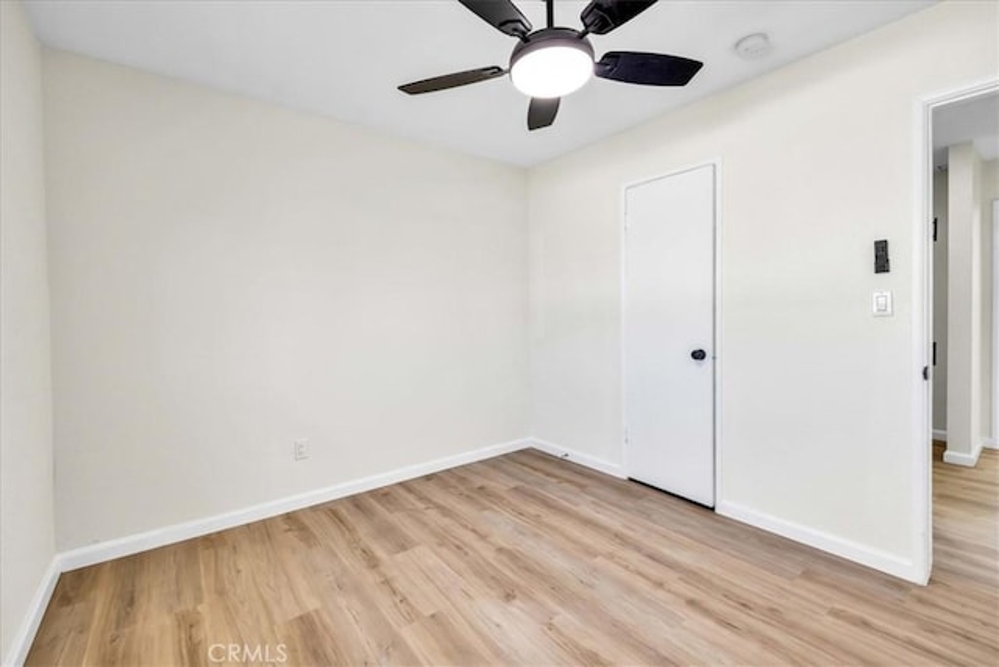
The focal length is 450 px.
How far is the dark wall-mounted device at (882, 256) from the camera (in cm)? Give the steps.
Endpoints: (880, 239), (882, 273)
True size ≈ 16.0 cm
Apparent size = sqrt((882 - 880)^2 + (273 - 239)^2) = 34 px
Distance from the camera = focal length * true size / apparent size = 450 * 16.0 / 34 = 211.8 cm
